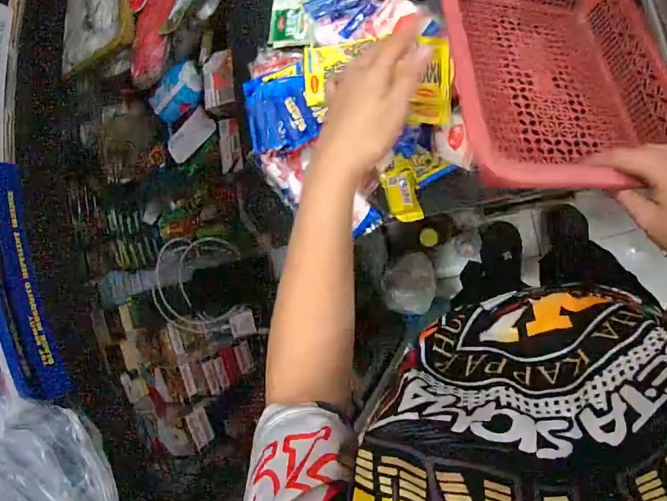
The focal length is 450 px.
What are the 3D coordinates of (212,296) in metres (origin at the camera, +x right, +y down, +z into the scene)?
(-0.212, 0.079, 0.749)

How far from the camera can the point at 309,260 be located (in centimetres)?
31.5

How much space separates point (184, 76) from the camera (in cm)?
62.6

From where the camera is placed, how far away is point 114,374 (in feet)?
2.281

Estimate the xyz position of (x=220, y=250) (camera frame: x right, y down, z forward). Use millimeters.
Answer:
(-192, 3, 736)

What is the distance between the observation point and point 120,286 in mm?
736

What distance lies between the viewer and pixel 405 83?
30.4 centimetres

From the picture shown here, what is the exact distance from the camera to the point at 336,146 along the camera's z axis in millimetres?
313

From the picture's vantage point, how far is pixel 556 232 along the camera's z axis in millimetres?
1077

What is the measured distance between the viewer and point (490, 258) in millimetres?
1114

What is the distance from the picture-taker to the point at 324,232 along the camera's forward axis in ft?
1.027
